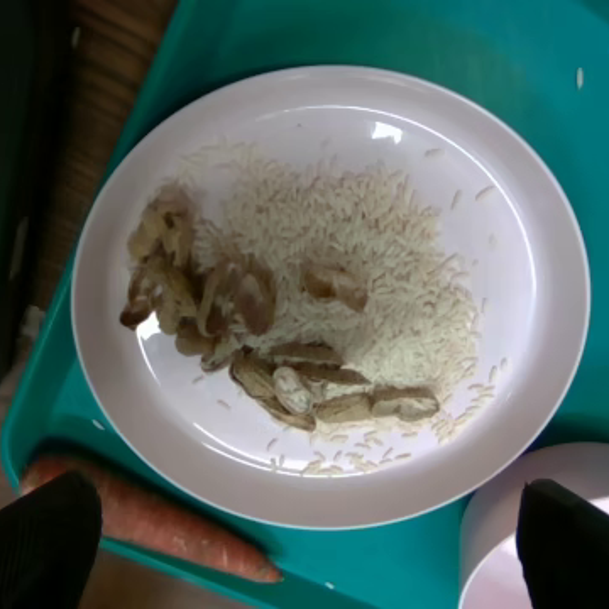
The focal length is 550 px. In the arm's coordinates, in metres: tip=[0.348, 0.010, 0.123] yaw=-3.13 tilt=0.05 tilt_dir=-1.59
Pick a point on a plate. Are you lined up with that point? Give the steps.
Plate: pixel (337, 119)
Where the gripper would land: (308, 285)
Error right in the image ≈ 0.010 m
Error up in the image ≈ 0.054 m
Image right, in the arm's axes = (cos(yaw), sin(yaw)) = (cos(-3.13), sin(-3.13)) = (-1.000, -0.012)
Image up, in the arm's axes = (-sin(yaw), cos(yaw)) = (0.012, -1.000)
Move = error right × image right + error up × image up = 0.010 × (-1.000, -0.012) + 0.054 × (0.012, -1.000) = (-0.009, -0.054) m
Target = tip + move = (0.348, 0.010) + (-0.009, -0.054) = (0.339, -0.044) m
Distance to move = √((-0.009)² + (-0.054)²) = 0.055 m
Lined up (within 0.02 m)? 0.055 ≥ 0.02, so no
